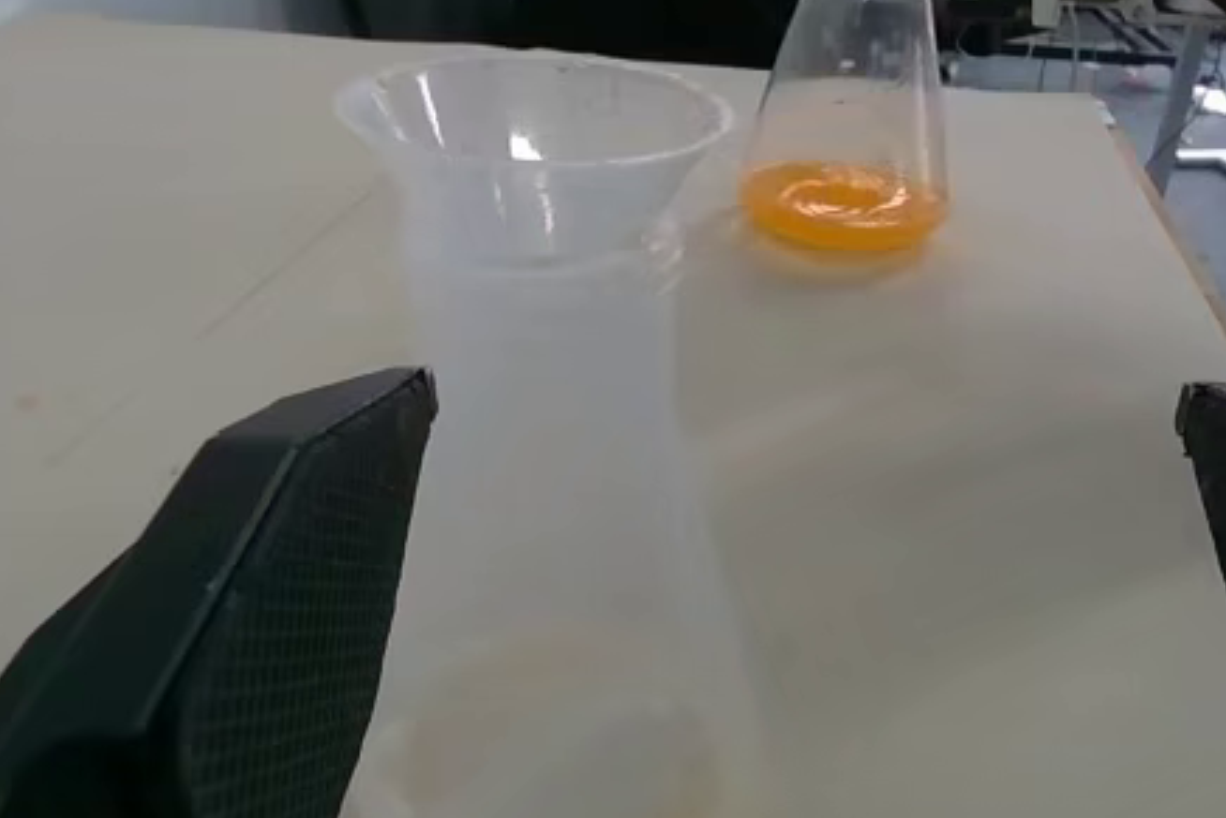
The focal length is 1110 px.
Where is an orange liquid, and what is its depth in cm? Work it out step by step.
Position in the image: (833, 206)
Endpoints: (745, 198), (943, 216)
Apparent span = √((943 - 745)² + (216 - 198)²) = 199 px
Physical span ≈ 8.4 cm
Distance = focal length × physical span / apparent span = 1110 × 8.4 / 199 = 46.9 cm
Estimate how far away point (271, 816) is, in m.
0.066
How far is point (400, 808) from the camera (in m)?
0.219
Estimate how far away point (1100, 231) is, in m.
0.492
